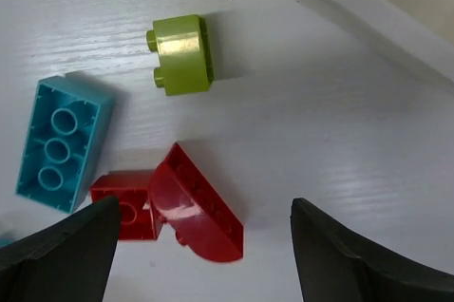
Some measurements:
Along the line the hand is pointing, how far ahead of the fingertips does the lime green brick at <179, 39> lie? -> approximately 5.4 cm
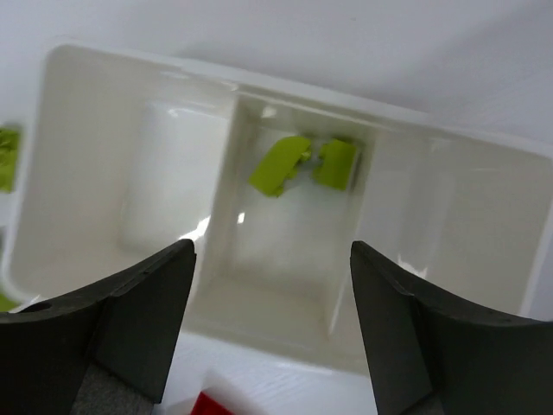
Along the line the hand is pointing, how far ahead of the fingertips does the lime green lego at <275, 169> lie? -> approximately 8.2 cm
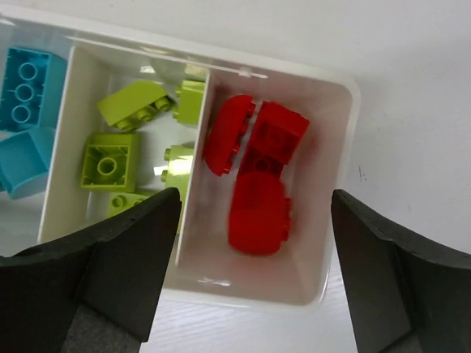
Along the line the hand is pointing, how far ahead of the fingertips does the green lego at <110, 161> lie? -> approximately 6.1 cm
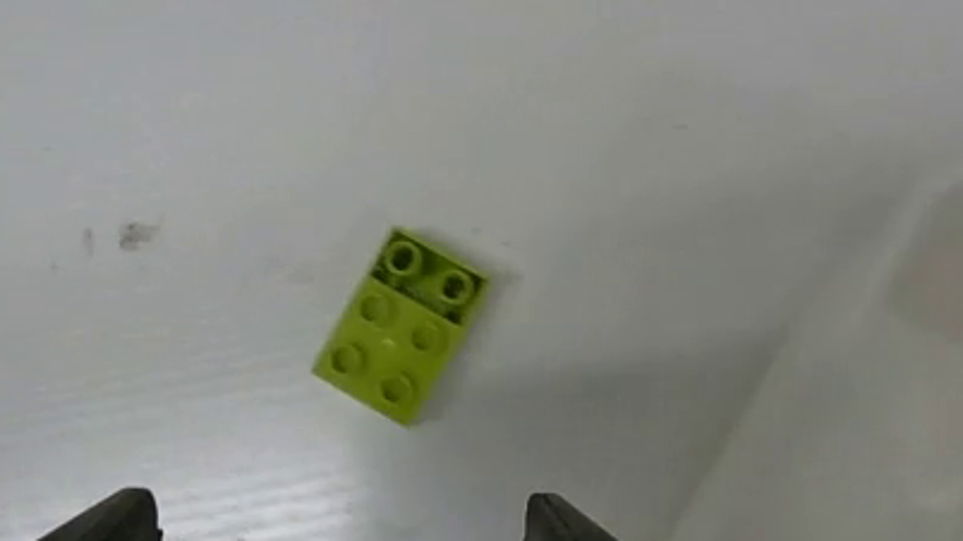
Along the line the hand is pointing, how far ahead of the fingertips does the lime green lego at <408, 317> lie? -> approximately 10.1 cm
